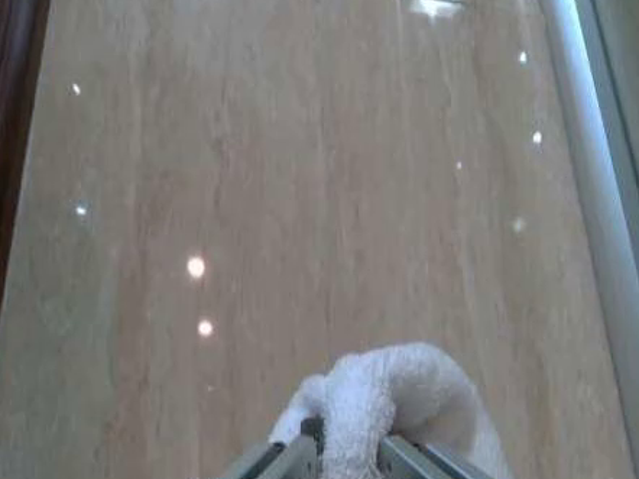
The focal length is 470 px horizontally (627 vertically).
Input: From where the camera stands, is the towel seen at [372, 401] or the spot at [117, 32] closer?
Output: The towel seen at [372, 401].
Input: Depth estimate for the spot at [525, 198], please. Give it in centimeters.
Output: ~45.0 centimeters.
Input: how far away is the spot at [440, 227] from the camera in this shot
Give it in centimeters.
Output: ~42.6 centimeters.
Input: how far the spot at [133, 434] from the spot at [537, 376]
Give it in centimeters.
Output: ~32.4 centimeters.
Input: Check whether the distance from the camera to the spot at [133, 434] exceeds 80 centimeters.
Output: Nope.
